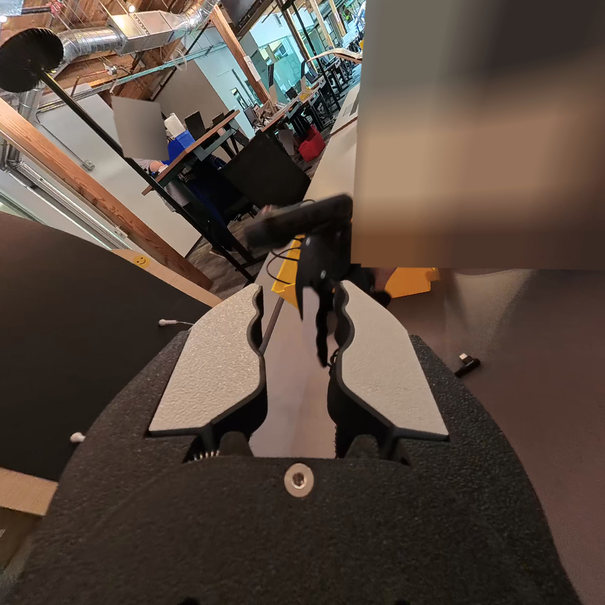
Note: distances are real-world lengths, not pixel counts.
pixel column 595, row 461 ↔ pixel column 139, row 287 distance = 57.8 cm
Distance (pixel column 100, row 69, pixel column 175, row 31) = 138.3 cm
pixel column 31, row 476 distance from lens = 27.5 cm
